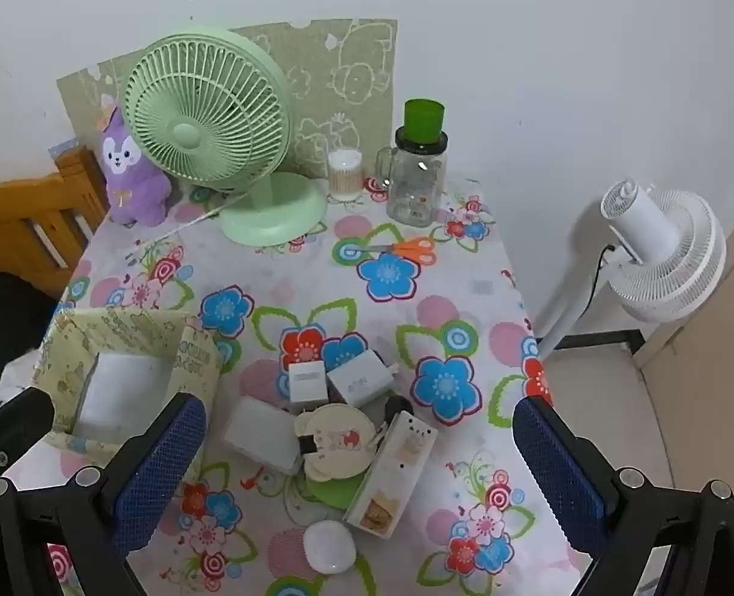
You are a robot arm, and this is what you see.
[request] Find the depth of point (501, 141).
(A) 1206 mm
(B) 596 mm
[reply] B
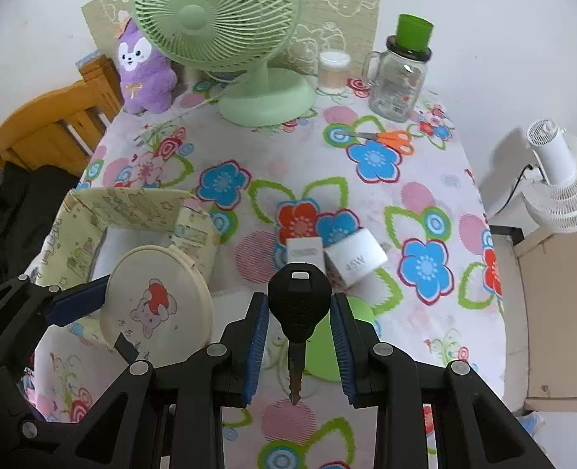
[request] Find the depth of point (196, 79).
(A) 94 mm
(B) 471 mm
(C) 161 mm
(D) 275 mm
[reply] B
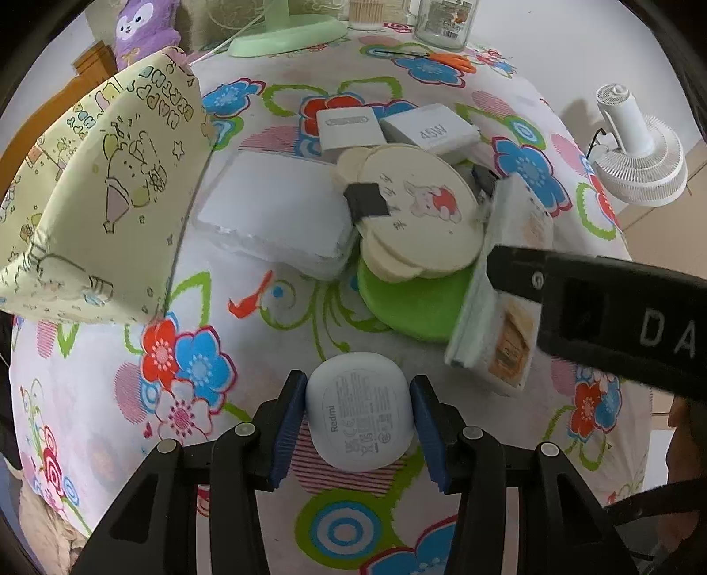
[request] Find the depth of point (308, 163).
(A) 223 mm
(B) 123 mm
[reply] B
